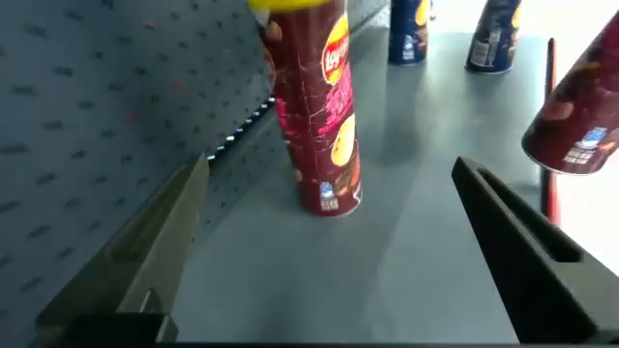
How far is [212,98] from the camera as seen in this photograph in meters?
0.27

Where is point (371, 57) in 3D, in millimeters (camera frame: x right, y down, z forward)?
(110, -212, 551)

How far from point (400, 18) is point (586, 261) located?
1.496 ft

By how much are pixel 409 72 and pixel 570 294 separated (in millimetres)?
496

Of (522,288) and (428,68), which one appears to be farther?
(428,68)

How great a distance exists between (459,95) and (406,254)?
28.3 centimetres

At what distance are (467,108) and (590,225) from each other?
19.9 cm

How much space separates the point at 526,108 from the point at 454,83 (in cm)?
10.6

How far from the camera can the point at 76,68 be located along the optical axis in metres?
0.17

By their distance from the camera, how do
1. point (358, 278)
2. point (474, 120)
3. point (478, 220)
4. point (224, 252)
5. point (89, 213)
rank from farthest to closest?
1. point (474, 120)
2. point (224, 252)
3. point (358, 278)
4. point (89, 213)
5. point (478, 220)

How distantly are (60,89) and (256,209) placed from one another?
198 millimetres

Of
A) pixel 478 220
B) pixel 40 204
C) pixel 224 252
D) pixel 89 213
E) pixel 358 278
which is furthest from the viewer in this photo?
pixel 224 252

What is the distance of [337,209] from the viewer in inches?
11.99

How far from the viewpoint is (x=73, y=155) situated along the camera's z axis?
0.18 meters

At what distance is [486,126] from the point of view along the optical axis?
386 mm

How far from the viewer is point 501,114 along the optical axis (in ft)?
1.31

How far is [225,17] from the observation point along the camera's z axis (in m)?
0.27

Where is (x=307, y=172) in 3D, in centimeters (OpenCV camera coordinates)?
(-0.1, -0.6, 27.3)

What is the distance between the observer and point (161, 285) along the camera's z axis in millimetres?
85

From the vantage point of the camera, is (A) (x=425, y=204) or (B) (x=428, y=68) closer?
(A) (x=425, y=204)

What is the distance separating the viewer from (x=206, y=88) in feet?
0.87

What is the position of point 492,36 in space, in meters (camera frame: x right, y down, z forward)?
(0.248, -0.193, 0.426)

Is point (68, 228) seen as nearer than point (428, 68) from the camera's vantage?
Yes
